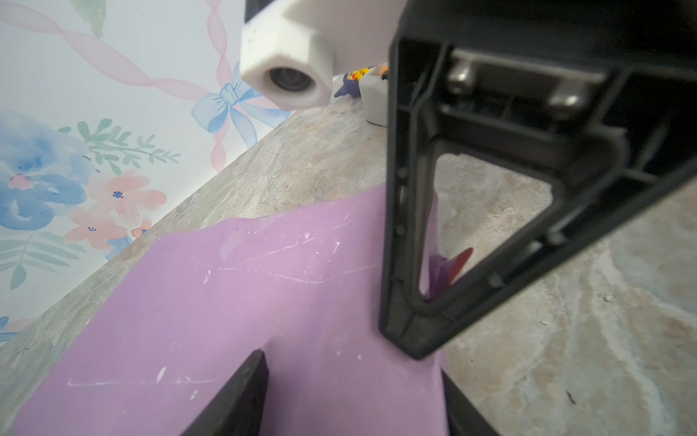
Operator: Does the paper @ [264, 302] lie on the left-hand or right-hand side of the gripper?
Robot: My answer: left.
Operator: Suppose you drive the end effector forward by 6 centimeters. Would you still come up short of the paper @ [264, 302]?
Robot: no
